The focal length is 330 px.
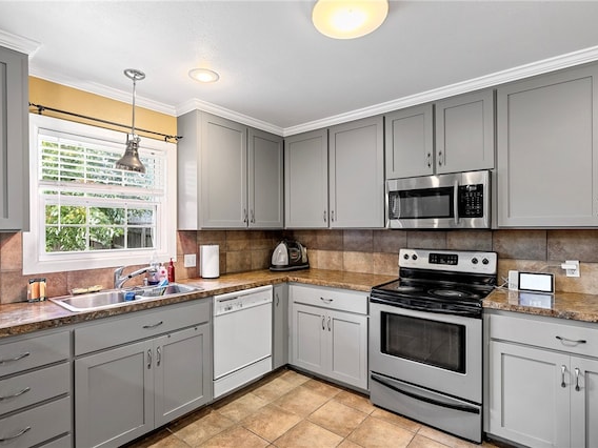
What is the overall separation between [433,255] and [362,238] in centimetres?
72

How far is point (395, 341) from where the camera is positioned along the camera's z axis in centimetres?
239

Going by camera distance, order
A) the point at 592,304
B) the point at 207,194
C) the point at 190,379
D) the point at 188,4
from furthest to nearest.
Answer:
1. the point at 207,194
2. the point at 190,379
3. the point at 592,304
4. the point at 188,4

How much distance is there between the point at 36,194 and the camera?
2.15 m

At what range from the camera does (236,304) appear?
8.52 feet

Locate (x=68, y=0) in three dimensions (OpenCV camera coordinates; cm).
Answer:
(-103, -100, 148)

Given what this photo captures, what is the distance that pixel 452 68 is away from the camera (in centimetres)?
216

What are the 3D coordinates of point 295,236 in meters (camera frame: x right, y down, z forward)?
(-0.04, 0.14, 3.83)

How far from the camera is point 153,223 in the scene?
2797mm

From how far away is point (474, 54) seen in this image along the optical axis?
6.50 ft

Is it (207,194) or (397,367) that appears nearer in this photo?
(397,367)

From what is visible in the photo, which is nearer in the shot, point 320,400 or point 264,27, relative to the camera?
point 264,27

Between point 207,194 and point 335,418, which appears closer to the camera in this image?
point 335,418

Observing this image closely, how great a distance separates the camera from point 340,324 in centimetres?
269

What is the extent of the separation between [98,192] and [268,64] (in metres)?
1.56

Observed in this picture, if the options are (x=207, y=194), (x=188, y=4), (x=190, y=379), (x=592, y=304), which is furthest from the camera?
(x=207, y=194)

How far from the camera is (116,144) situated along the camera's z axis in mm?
2536

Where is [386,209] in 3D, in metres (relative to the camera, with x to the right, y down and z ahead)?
(0.72, -0.12, 2.74)

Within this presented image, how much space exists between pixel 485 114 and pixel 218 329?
2.46 meters

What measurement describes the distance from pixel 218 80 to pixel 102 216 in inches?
52.8

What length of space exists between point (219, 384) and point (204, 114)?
217cm

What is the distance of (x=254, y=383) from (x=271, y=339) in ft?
1.27

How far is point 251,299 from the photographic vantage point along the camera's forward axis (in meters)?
2.71
